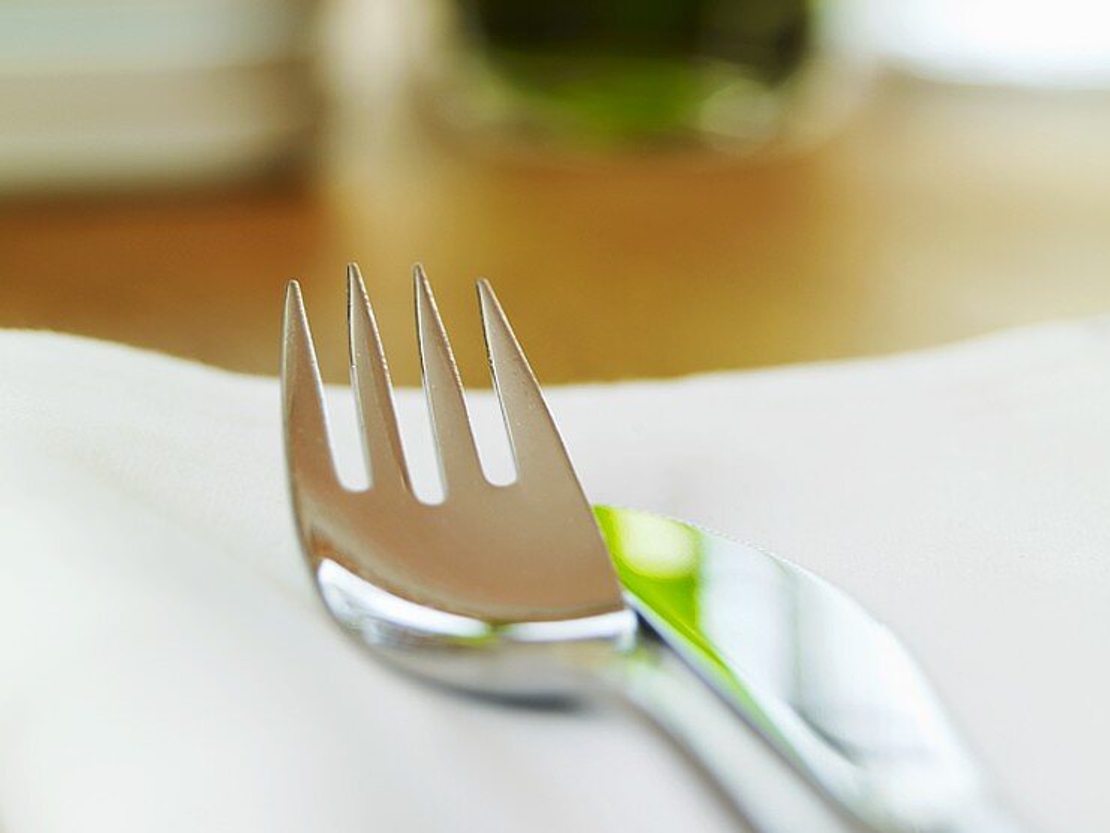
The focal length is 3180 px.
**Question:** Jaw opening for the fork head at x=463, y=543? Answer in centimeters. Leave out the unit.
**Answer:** 2.3

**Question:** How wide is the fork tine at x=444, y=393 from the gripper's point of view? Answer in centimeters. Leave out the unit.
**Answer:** 0.3

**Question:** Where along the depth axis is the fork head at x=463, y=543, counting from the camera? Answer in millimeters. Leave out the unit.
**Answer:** 259

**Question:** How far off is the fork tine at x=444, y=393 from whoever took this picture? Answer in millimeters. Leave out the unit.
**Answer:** 285

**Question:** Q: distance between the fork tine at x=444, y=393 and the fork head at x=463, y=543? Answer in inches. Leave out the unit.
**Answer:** 1.1

